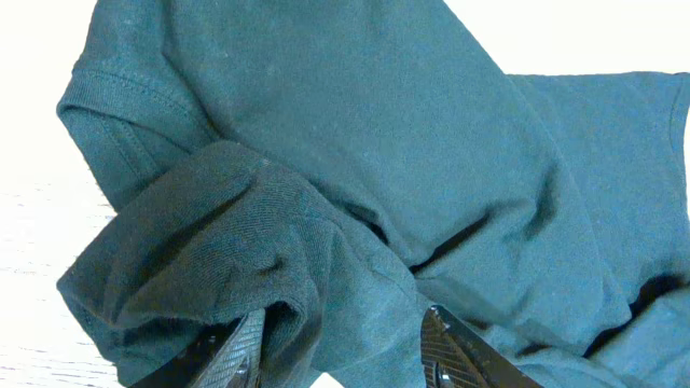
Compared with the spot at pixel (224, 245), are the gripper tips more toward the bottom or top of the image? Bottom.
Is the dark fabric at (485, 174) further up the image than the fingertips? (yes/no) Yes.
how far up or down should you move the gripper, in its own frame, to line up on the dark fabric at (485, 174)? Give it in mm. Down: 33 millimeters.
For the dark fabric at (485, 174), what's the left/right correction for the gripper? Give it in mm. Right: 109 millimeters.
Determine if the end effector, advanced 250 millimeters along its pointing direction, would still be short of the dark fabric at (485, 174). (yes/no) No.
